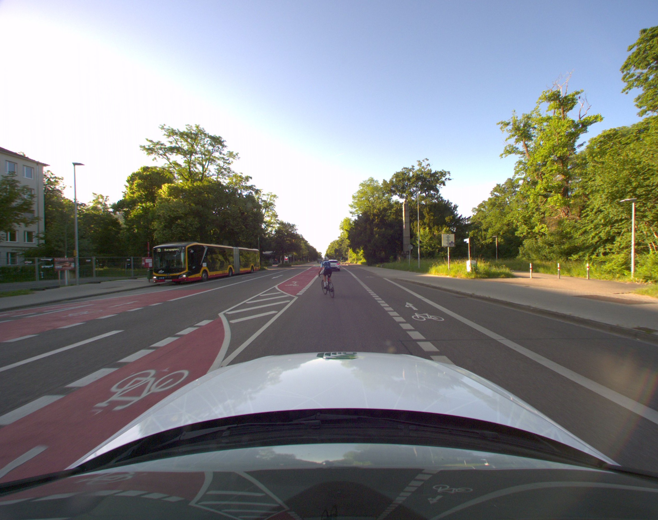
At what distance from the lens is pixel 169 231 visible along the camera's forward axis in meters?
32.0

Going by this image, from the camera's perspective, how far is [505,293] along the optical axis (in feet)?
32.3

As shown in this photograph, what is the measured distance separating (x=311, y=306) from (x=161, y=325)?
160 inches

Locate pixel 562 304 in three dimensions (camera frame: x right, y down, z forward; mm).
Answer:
(6991, 1394, 7532)

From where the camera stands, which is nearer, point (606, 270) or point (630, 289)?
point (630, 289)

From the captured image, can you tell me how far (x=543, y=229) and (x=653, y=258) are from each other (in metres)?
16.3

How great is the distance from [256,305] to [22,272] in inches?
1590

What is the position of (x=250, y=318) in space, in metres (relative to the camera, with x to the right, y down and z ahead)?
(-2.22, 1.56, 6.55)

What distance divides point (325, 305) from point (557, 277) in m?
16.6

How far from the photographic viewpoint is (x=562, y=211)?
90.5 ft

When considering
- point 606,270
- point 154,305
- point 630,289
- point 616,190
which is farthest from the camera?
point 606,270

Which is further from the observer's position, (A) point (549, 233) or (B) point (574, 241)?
(A) point (549, 233)

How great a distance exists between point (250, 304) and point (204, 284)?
35.8 feet

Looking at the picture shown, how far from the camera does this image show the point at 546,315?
22.0ft

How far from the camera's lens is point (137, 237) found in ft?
135

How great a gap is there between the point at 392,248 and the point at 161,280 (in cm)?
3880

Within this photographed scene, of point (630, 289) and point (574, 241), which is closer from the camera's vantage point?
point (630, 289)

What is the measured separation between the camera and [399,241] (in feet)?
172

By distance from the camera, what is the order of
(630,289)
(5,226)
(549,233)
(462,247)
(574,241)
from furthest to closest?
(462,247) → (549,233) → (574,241) → (5,226) → (630,289)

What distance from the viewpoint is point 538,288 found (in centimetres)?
1105

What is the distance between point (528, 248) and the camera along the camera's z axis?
29.1 m

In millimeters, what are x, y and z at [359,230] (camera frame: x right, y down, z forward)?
(4901, -5231, 46859)

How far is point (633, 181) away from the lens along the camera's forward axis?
546 inches
